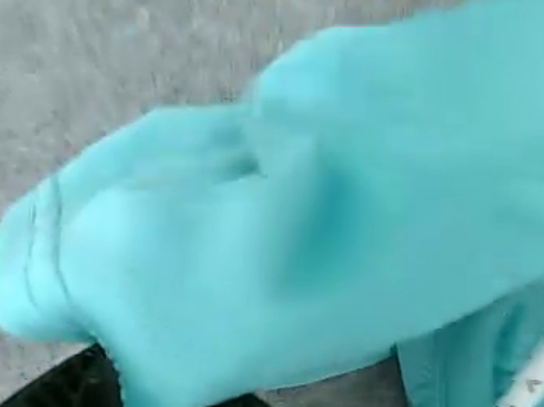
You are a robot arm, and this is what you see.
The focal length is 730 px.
Tell me the distance between the camera and the spot at (87, 13). 26.2 cm
Camera-wise, the spot at (56, 402) or the spot at (188, 84), which is closer? the spot at (56, 402)
Tell me the distance between the camera and the spot at (121, 45). 26.4 cm
How far back from the lens is the spot at (204, 18)? 27.1 cm
